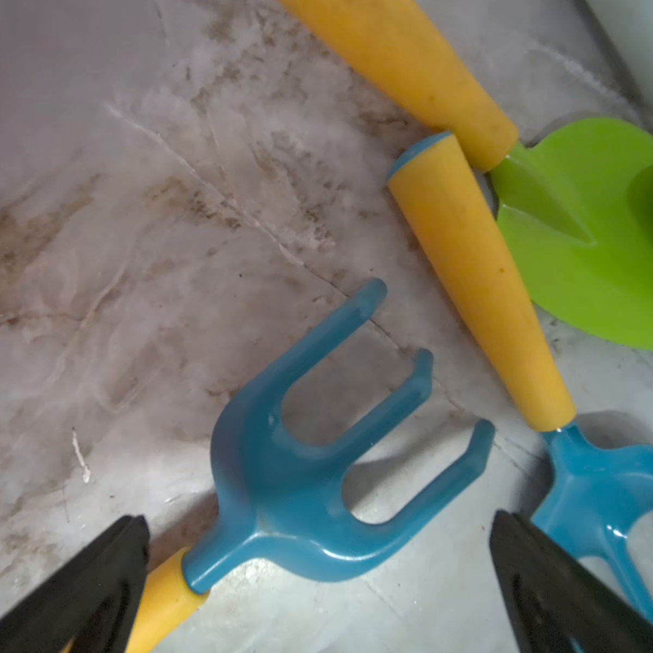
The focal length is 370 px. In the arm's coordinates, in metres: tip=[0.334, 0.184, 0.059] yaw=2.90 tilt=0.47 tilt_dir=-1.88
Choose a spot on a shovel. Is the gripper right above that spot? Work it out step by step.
Shovel: pixel (608, 273)
Where the gripper would land: (322, 494)
Offset right in the picture ≈ 0.107 m
Offset up in the picture ≈ 0.070 m
Picture right, in the arm's axes = (cos(yaw), sin(yaw)) = (cos(2.90), sin(2.90)) = (-0.971, 0.239)
Picture up, in the arm's axes = (-sin(yaw), cos(yaw)) = (-0.239, -0.971)
Move = offset right × picture right + offset up × picture up = 0.107 × (-0.971, 0.239) + 0.070 × (-0.239, -0.971) = (-0.121, -0.042) m
New position = tip + move = (0.334, 0.184) + (-0.121, -0.042) = (0.213, 0.142) m
Length of the move = √((-0.121)² + (-0.042)²) = 0.128 m
Lined up (within 0.02 m)? 0.128 ≥ 0.02, so no
